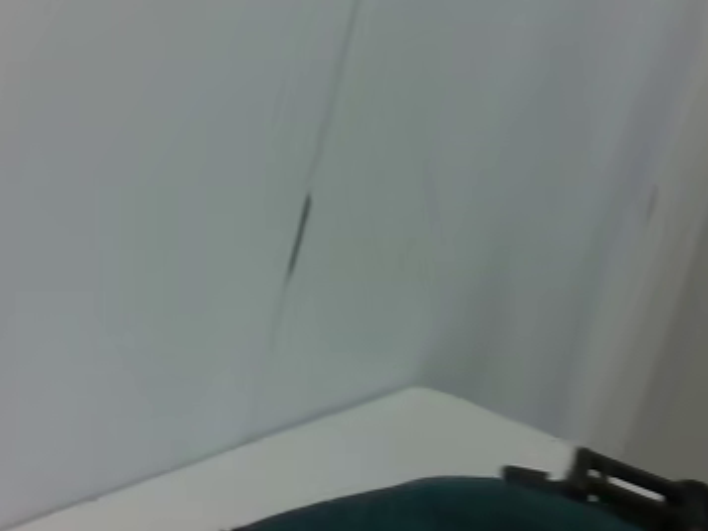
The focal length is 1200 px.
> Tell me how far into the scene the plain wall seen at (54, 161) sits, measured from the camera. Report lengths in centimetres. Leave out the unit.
45.5
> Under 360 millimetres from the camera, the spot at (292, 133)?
nope
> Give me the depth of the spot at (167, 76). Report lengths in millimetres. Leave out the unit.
499
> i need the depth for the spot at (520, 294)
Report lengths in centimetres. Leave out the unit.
100.8
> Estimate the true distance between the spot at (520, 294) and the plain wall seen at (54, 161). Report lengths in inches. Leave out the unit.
24.1
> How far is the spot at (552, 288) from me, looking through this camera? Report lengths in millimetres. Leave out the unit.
1084
